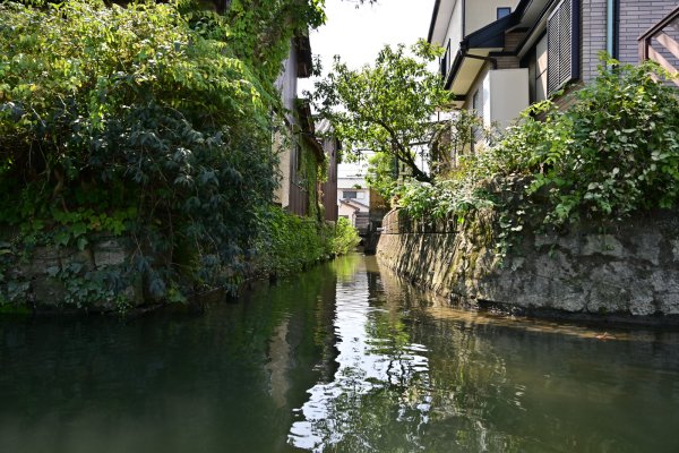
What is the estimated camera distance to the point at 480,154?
8812 mm

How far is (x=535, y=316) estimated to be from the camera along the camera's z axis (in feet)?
23.9

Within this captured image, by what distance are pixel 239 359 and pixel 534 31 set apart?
1251 cm

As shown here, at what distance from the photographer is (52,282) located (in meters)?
7.01

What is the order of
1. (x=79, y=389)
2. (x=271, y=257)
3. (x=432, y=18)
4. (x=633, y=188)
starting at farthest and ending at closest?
(x=432, y=18) → (x=271, y=257) → (x=633, y=188) → (x=79, y=389)

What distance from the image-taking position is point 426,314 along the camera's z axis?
7.80m

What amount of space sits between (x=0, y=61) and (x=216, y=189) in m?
2.65

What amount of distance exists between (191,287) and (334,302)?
251 centimetres

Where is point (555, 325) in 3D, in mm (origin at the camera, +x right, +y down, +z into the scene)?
(2798, 1285, 6734)

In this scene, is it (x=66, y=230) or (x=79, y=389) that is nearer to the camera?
(x=79, y=389)

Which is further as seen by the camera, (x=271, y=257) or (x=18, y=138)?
(x=271, y=257)

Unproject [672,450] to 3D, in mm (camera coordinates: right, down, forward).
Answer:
(1910, 1281, 2975)

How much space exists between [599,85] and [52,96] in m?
6.93

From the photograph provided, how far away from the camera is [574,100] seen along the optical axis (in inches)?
452

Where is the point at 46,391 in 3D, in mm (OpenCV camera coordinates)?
(-2219, 1249, 3936)

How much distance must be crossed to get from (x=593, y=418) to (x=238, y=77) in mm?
5987

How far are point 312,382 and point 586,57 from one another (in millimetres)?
9766

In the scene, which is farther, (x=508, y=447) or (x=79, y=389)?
(x=79, y=389)

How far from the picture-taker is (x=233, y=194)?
689cm

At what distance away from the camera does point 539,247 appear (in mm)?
7480

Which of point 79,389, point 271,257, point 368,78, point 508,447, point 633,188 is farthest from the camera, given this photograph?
point 368,78

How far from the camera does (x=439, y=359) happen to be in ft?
16.6

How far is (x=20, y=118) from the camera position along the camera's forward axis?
587 centimetres
